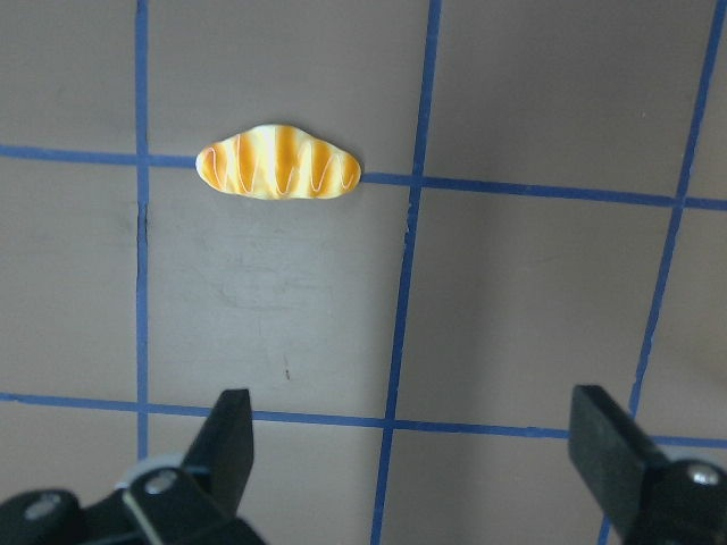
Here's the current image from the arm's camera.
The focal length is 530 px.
Prompt: Looking at this photo, is the surface at (x=210, y=513) farther from the camera than the surface at (x=278, y=478)?
Response: no

Prompt: How far is the surface at (x=517, y=284) away from the surface at (x=631, y=332)? (Unit: inches)
Response: About 4.8 in.

Prompt: What's the range from the camera to the surface at (x=27, y=337)? (Unit: inches)
Response: Depth: 19.4 in.

